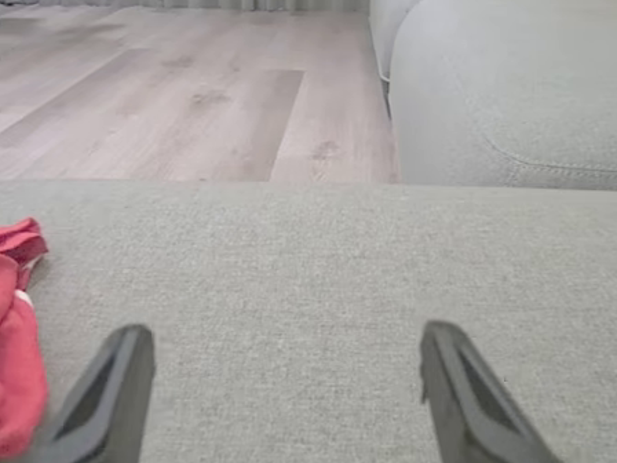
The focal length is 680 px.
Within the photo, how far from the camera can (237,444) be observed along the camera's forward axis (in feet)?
0.716

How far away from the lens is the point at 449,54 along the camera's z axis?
1.030 m

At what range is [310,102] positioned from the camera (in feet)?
6.658

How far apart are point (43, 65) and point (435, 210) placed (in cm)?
232.2

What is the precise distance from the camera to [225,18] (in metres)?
3.368

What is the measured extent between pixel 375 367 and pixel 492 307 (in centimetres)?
6.8

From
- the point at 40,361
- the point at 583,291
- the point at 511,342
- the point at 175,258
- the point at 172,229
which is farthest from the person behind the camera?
the point at 172,229

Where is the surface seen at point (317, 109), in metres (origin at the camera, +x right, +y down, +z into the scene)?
(0.024, -0.340, 1.949)

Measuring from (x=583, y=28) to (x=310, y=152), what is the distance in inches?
28.62

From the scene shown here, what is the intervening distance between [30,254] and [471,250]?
0.216 m

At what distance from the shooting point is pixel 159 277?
1.042 ft

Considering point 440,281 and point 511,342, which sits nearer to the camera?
point 511,342

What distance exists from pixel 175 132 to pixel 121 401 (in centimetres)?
170.6

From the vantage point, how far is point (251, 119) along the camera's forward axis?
1.864m

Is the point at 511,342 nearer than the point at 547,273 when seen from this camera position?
Yes

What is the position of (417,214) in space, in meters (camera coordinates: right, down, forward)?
(0.063, -0.009, 0.393)

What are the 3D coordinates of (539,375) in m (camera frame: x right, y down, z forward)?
(0.086, 0.054, 0.249)

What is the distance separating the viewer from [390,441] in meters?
0.220

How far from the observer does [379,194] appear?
429 mm

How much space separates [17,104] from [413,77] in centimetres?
128.8

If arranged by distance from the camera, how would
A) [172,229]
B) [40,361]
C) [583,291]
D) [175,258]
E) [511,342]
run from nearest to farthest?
[40,361] < [511,342] < [583,291] < [175,258] < [172,229]

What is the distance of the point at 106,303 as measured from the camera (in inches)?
11.67
